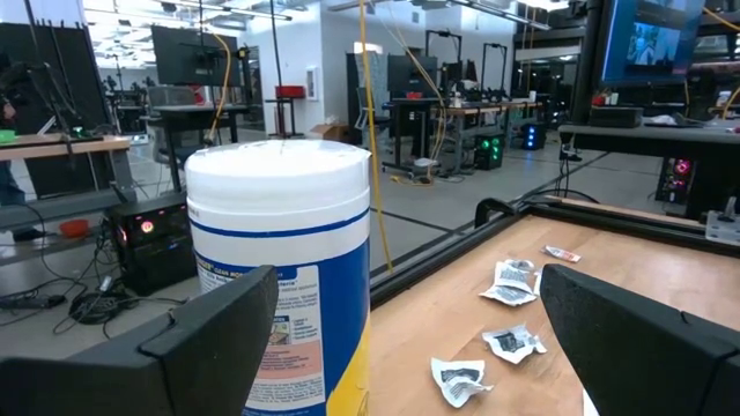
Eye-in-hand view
How far is it from the white bottle near [283, 254] over to the point at [287, 287]? -> 0.02 m
How far is it from the point at [401, 68] over to the point at [49, 24]? -> 3.06 m
How far is it from the point at [149, 172] over to the point at [546, 44]? -> 5.41 m
How far is it from the point at [619, 363] over to the point at [265, 289]? -> 0.08 m
Estimate the distance between the camera and the white bottle near [283, 254]. -> 0.18 m
Distance from camera to the point at [619, 363]: does it exceed 0.04 m? -> yes
What's the range from the camera to the point at [49, 24]? -> 2.39 m
Answer this for the image: the point at [149, 172] closer to the camera than the point at [265, 289]? -> no
